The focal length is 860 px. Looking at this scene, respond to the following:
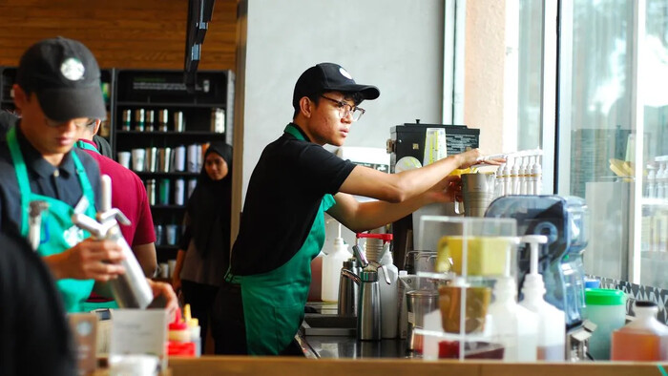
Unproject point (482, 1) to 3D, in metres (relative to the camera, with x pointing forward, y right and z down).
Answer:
(5.09, 0.88, -1.10)

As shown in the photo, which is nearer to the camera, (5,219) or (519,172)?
(5,219)

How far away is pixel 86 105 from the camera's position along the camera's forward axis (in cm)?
186

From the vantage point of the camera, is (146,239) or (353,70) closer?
(146,239)

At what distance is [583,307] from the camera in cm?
230

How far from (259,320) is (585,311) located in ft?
4.01

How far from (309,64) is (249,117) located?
1.56 feet

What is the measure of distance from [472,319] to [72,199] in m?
1.00

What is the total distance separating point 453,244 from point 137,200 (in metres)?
1.50

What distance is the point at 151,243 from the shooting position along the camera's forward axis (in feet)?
9.95

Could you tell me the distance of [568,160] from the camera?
11.9 ft

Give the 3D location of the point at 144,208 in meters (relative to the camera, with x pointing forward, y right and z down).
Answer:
(3.08, -0.68, 0.07)

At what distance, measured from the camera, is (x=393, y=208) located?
346cm

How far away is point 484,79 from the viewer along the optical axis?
198 inches

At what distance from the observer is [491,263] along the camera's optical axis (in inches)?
74.3

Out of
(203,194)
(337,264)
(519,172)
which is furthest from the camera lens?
(203,194)

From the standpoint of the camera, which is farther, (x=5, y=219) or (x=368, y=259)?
(x=368, y=259)

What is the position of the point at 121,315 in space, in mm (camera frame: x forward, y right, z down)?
(1620, -399, 239)

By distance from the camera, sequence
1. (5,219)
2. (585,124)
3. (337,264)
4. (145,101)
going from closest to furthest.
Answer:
(5,219) → (585,124) → (337,264) → (145,101)

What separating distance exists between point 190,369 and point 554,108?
2.43 metres

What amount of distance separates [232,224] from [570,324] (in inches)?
155

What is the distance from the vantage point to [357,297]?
335 centimetres

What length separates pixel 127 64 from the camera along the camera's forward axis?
9734mm
